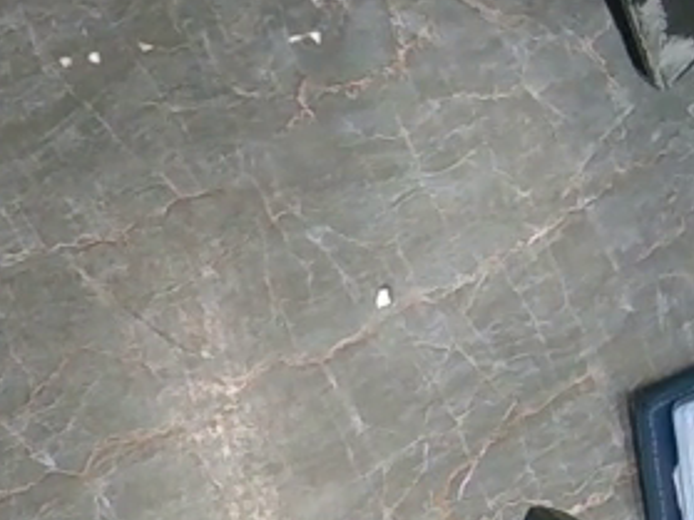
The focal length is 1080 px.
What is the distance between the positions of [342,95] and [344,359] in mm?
73

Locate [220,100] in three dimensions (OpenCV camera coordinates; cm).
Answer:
(-3.4, -4.1, 28.9)

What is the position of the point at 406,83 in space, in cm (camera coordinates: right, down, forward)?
(1.5, -4.8, 31.2)

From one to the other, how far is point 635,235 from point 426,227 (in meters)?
0.073

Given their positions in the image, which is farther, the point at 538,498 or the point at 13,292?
the point at 538,498

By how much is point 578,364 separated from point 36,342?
6.59 inches

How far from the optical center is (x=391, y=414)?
31.6 centimetres

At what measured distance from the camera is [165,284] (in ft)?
0.935

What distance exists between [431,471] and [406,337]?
0.042 m

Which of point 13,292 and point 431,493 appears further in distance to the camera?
point 431,493

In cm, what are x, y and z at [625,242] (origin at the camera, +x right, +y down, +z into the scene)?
(8.4, -0.4, 34.6)

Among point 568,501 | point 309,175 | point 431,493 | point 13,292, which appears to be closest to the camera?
point 13,292

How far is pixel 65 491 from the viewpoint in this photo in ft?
0.905

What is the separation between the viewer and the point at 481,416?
329mm

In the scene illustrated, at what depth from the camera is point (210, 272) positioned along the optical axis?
0.290 m

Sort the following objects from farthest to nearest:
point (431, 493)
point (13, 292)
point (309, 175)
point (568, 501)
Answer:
point (568, 501) → point (431, 493) → point (309, 175) → point (13, 292)

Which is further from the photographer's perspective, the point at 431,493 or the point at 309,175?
the point at 431,493

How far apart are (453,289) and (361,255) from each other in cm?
3.2

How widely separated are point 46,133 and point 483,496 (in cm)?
16.9

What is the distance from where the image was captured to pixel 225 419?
294mm

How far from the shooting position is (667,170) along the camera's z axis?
0.351m

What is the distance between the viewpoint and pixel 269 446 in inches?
11.81

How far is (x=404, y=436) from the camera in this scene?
31.8 centimetres
